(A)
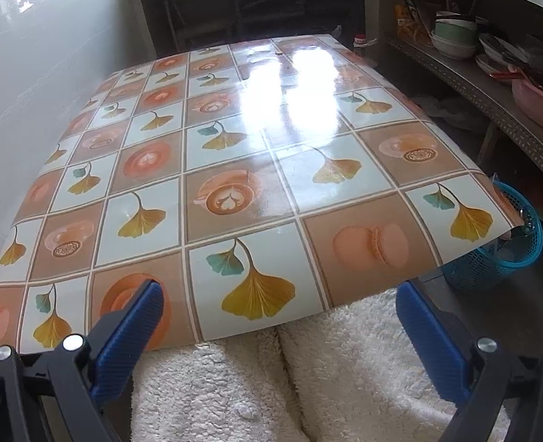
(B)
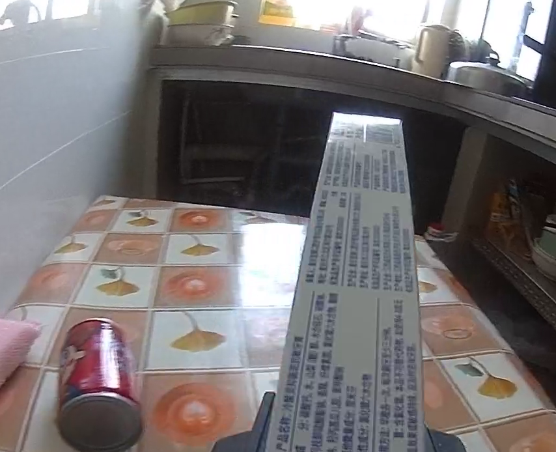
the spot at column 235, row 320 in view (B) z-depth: 42.2 cm
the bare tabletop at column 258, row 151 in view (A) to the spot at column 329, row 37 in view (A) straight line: 44.2 cm
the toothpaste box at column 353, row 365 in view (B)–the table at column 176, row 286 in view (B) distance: 41.1 cm
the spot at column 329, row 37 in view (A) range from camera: 55.2 cm
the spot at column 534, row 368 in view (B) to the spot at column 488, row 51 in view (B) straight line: 122.9 cm
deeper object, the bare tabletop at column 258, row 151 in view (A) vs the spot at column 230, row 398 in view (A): the bare tabletop at column 258, row 151 in view (A)
